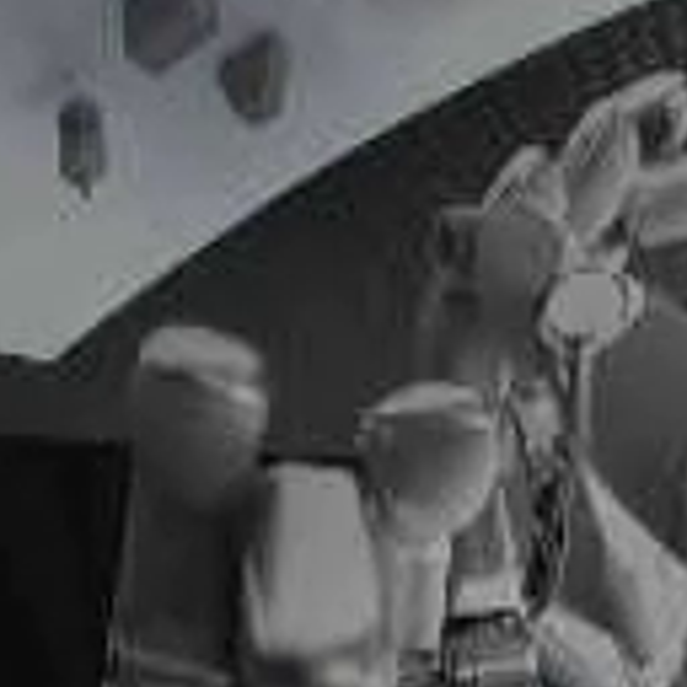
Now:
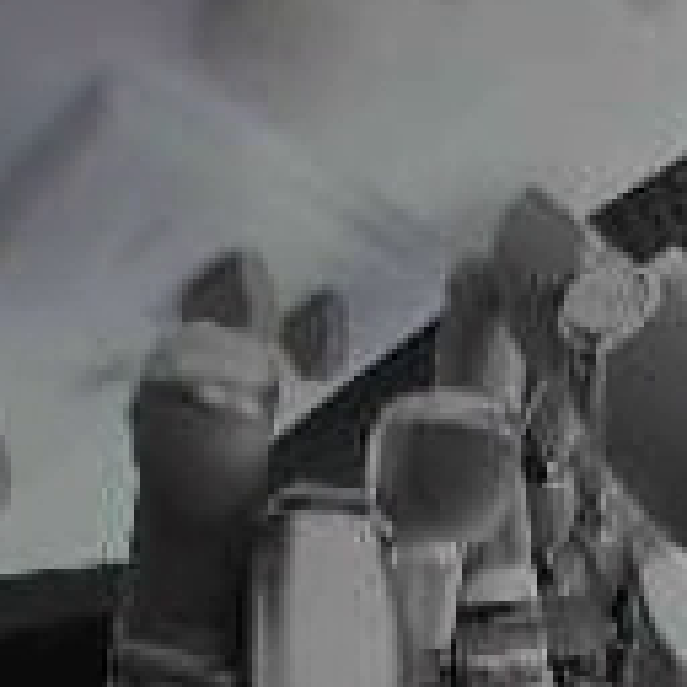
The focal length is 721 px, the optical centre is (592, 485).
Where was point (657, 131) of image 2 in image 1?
out of view
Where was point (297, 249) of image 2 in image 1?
out of view
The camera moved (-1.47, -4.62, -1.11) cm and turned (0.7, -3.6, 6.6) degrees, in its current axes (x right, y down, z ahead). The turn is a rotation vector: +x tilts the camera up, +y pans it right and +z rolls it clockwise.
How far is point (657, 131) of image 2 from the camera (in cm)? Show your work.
Match in image 1: out of view, so can't triangulate
Depth by eye ≈ 22.6 cm
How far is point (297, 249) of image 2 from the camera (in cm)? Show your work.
Match in image 1: out of view, so can't triangulate
Depth by eye ≈ 17.6 cm
